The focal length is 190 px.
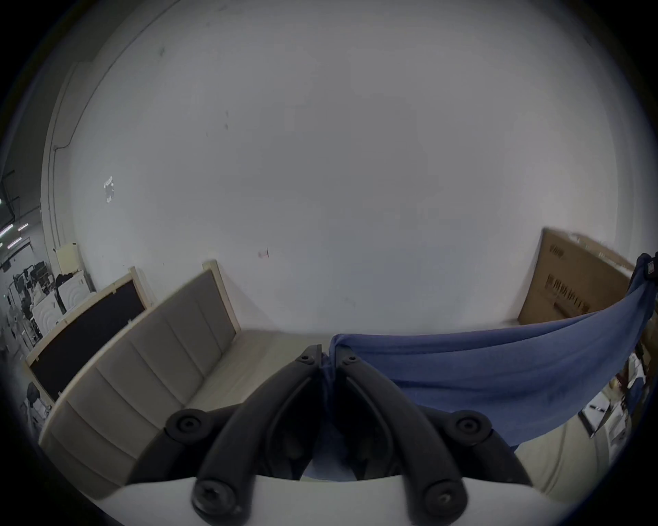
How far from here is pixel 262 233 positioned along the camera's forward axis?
2.336 feet

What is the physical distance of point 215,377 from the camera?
60.6 centimetres

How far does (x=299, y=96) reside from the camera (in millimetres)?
497

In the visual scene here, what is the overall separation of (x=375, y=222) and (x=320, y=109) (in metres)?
0.43

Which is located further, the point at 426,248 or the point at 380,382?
the point at 426,248

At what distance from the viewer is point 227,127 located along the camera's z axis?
562 mm

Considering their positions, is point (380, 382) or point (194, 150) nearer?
point (380, 382)

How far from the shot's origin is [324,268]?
2.399ft

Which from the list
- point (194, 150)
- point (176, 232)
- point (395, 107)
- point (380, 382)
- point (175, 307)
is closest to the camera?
point (380, 382)

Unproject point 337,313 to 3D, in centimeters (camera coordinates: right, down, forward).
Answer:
(3.5, 21.0, 79.9)

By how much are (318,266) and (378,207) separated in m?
0.31

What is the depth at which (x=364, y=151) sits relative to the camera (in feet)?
1.80

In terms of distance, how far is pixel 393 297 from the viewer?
0.73 meters

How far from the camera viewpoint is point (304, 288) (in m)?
0.78

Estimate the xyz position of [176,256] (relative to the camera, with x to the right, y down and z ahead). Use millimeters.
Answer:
(-818, -41, 832)

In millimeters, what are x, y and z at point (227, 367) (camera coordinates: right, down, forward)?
(-422, 431, 661)

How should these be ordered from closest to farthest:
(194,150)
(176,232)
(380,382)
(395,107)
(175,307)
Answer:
1. (380,382)
2. (395,107)
3. (175,307)
4. (194,150)
5. (176,232)

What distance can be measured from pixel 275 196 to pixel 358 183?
0.966 feet

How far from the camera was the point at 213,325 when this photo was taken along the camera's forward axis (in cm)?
71.6

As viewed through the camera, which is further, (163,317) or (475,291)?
(475,291)

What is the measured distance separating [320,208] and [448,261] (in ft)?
1.67

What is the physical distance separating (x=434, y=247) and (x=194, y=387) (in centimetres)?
104.3

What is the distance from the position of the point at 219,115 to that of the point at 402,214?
0.80 metres
